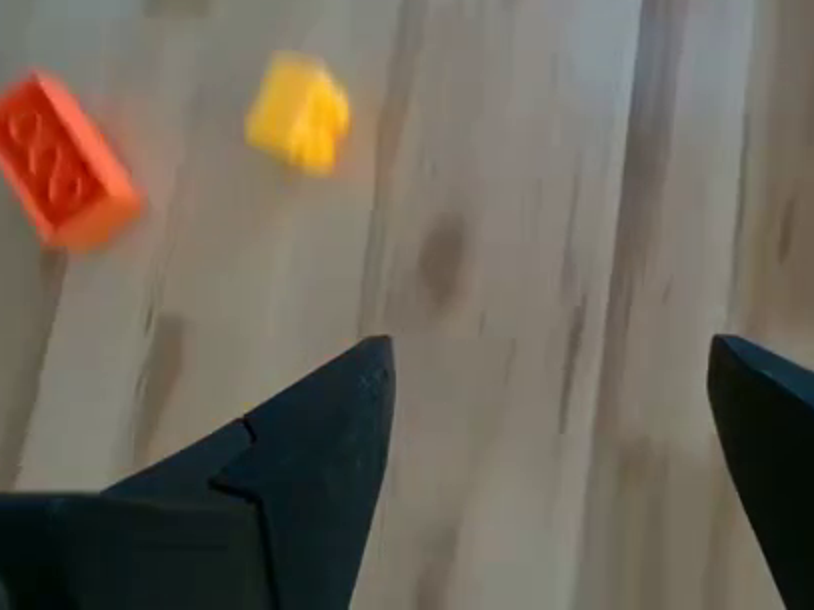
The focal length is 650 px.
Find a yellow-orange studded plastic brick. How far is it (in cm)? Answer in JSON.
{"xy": [299, 117], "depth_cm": 23.2}
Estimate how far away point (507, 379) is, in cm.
24.4
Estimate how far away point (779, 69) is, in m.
0.25
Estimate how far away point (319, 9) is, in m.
0.27
